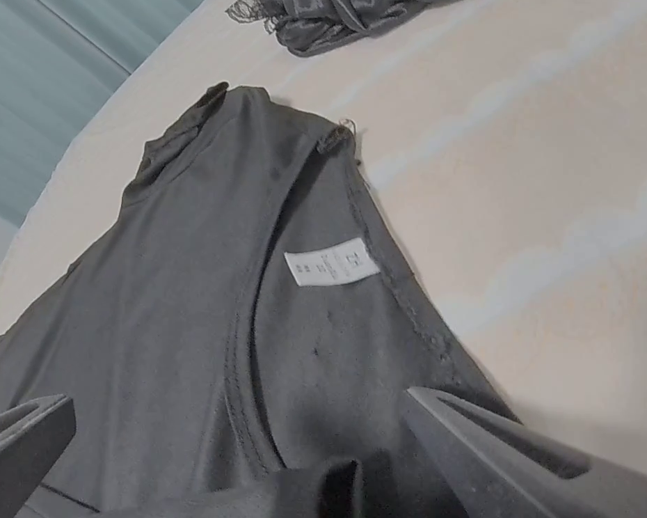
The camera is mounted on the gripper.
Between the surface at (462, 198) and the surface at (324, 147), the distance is 0.08 m.
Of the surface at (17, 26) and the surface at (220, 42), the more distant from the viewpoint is the surface at (17, 26).
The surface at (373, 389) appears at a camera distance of 0.12 m.
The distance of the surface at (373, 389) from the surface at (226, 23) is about 0.63 m.
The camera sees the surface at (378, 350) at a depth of 0.12 m.
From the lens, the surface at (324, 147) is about 0.18 m away.
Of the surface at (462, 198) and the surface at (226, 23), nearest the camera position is the surface at (462, 198).
